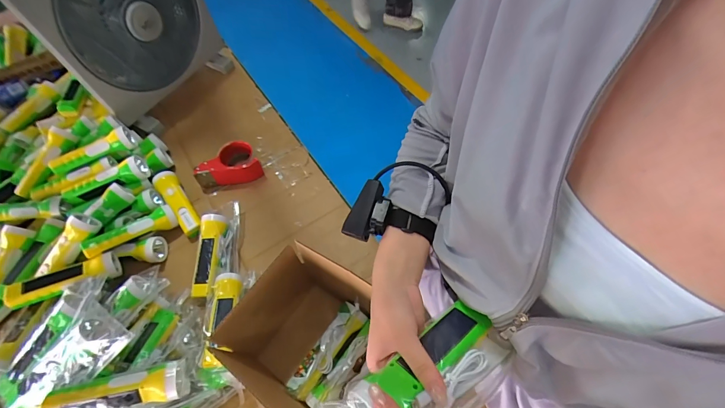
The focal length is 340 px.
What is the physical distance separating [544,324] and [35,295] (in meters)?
0.801

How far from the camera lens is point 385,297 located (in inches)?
13.17

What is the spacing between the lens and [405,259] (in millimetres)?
362

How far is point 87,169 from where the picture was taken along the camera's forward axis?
2.395 ft

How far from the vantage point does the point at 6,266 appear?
2.135ft

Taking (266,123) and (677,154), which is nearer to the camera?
(677,154)

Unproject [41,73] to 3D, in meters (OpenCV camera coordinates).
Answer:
(-0.897, -0.365, 0.949)

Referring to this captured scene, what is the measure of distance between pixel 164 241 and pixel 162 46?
1.547ft

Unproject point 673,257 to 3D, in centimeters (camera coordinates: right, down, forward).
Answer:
(16.6, 2.9, 18.1)

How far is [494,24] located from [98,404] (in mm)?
645

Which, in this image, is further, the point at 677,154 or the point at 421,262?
the point at 421,262

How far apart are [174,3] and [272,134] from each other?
0.415 m

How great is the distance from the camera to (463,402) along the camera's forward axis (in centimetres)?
29.4

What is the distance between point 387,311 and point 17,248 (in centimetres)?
77.0

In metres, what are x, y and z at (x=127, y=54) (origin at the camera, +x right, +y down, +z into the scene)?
(-0.536, -0.341, 0.775)

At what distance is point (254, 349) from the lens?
577mm

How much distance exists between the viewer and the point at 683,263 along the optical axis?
0.587ft

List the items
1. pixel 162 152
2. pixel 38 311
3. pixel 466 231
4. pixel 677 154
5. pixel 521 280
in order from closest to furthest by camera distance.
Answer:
pixel 677 154 < pixel 521 280 < pixel 466 231 < pixel 38 311 < pixel 162 152

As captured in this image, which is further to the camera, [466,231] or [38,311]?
[38,311]

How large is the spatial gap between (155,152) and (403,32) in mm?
2016

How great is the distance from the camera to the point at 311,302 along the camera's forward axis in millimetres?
664

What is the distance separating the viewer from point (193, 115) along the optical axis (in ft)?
3.013

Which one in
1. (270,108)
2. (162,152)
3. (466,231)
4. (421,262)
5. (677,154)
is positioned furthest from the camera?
(270,108)
